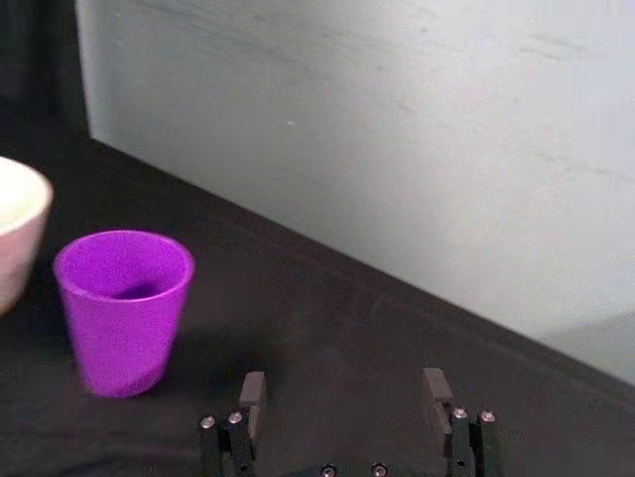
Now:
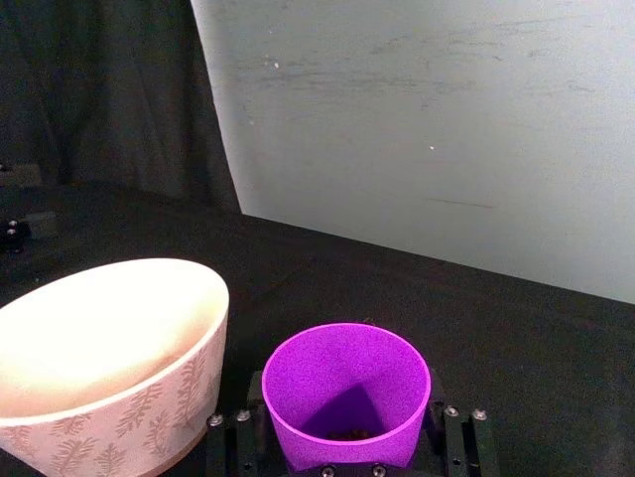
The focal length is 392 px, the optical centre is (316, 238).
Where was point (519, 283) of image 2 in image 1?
[313, 244]
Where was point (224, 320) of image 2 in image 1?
[41, 217]
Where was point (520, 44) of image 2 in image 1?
[373, 57]
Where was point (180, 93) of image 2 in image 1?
out of view
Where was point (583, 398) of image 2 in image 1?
[321, 323]
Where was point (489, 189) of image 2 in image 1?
[327, 171]
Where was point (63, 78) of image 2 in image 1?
out of view
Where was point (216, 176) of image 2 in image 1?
[67, 88]
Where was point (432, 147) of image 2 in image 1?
[290, 122]
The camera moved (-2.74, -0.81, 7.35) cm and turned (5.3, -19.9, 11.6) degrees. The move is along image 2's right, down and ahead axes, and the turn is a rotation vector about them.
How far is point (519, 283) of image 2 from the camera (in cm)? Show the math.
In image 1: (313, 244)
Lens distortion: small
Without the rotation = (313, 244) rotated by (-5.3, 19.9, -11.6) degrees = (459, 268)
Parallax in x = 459 - 519 = -60 px
Pixels from centre = 459 - 316 = 143 px
Depth = (focal length · move right - pixels from centre · move ahead) / parallax = (392 · (-2.74) - 143 · 7.35) / (-60) = (-1074.08 - 1051.05) / (-60) = -2125.13 / (-60) = 35.4 cm
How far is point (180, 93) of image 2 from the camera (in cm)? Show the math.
In image 1: out of view, so can't triangulate
Depth ≈ 80.6 cm
